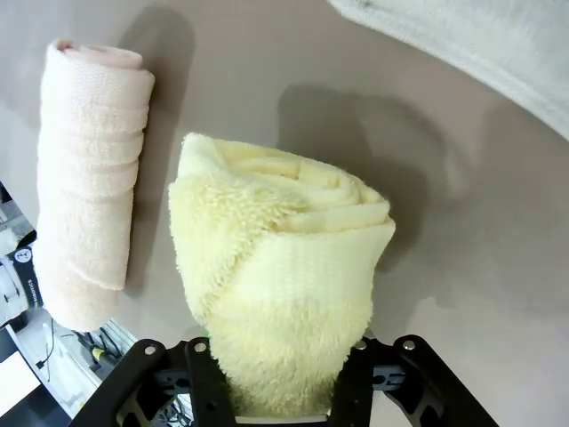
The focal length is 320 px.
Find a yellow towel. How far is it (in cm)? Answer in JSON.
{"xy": [281, 235], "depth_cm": 8.5}
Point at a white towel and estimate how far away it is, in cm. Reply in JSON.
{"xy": [95, 88], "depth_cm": 13.7}
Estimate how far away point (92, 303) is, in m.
0.213
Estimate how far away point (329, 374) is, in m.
0.095
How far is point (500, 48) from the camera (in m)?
0.093
